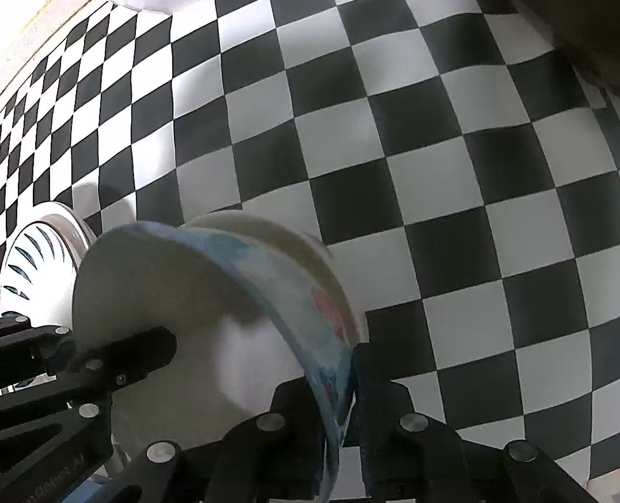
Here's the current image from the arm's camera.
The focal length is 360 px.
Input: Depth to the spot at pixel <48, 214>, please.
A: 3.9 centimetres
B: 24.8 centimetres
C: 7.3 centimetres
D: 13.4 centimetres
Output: B: 24.8 centimetres
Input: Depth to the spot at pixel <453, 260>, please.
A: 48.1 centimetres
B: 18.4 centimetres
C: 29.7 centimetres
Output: B: 18.4 centimetres
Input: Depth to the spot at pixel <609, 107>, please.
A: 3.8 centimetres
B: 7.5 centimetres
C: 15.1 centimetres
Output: C: 15.1 centimetres
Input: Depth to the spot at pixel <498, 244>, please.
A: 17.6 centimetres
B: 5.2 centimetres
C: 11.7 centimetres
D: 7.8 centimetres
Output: A: 17.6 centimetres
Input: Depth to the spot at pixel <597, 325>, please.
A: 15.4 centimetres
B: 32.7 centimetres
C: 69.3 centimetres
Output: A: 15.4 centimetres
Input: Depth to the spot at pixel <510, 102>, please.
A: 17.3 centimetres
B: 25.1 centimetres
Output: A: 17.3 centimetres
